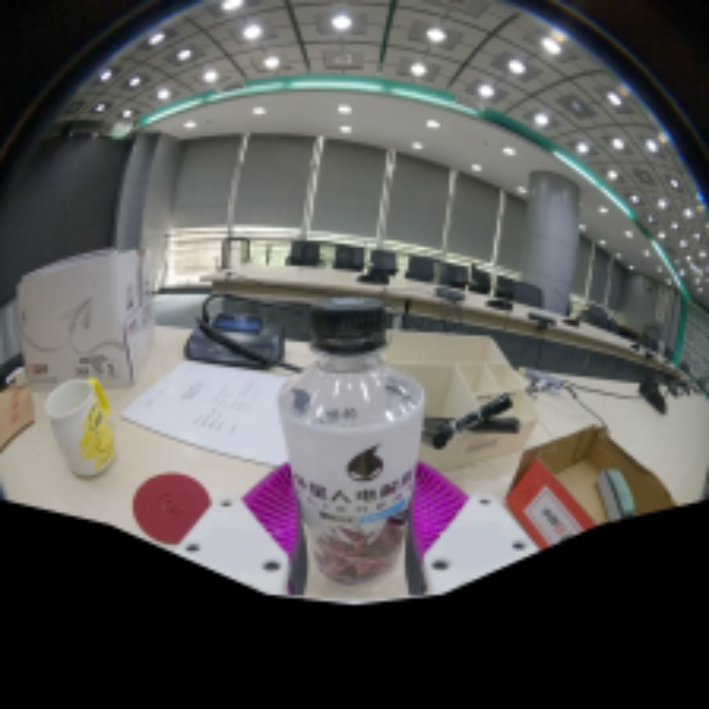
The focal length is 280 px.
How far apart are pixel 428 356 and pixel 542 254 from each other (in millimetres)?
4418

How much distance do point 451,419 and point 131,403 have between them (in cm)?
46.7

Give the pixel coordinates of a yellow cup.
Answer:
(83, 425)

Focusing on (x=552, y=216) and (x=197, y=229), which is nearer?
(x=552, y=216)

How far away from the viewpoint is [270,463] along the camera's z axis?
28.0 cm

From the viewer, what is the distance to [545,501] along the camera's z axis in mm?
195

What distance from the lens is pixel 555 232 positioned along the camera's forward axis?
3.18 metres

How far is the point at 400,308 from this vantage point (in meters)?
1.64

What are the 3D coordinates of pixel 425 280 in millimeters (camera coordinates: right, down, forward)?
(1266, -1329, 4825)

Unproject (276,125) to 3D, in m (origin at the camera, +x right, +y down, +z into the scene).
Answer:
(-1.334, -3.833, 3.266)

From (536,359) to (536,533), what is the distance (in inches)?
97.43

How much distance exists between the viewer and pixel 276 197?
421.8 centimetres

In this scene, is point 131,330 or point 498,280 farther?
point 498,280

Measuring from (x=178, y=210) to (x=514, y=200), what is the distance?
708.9 cm

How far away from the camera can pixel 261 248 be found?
4.49m

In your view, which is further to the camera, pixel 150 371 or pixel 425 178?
pixel 425 178

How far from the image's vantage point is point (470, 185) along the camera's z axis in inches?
182.56

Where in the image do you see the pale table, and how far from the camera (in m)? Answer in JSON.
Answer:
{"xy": [191, 476], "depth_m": 0.232}

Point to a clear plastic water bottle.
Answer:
(352, 470)

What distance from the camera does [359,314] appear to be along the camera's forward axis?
9.0cm
